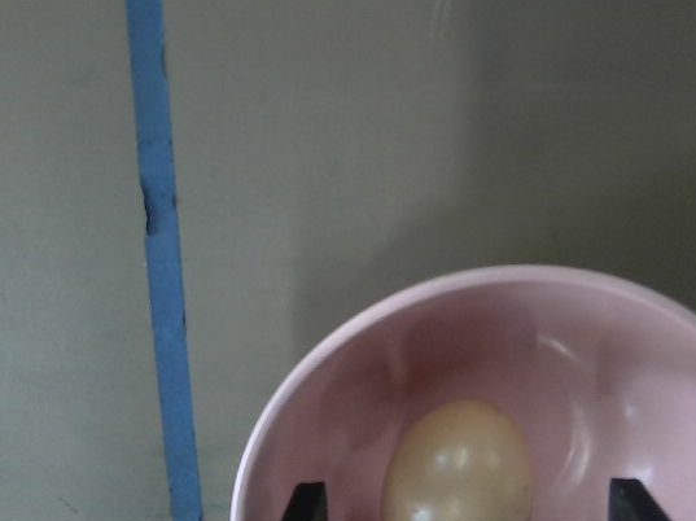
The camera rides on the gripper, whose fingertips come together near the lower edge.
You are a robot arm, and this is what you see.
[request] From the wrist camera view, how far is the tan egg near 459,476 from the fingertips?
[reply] The tan egg near 459,476 is 0.008 metres away.
